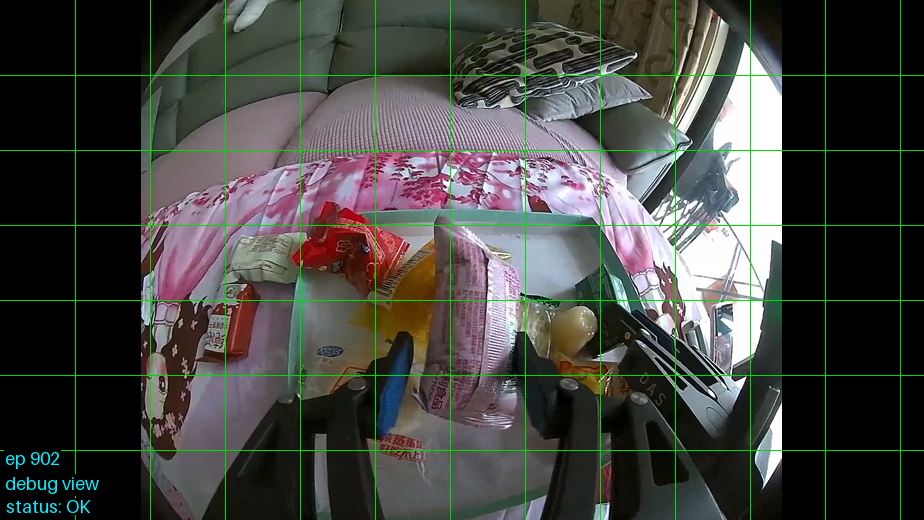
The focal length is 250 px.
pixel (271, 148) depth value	13.3 inches
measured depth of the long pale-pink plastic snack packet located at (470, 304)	4.0 inches
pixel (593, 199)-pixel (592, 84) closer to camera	pixel (593, 199)
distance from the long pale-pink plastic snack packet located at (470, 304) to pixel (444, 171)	9.2 inches
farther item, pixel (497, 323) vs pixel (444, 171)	pixel (444, 171)
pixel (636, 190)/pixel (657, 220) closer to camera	pixel (636, 190)
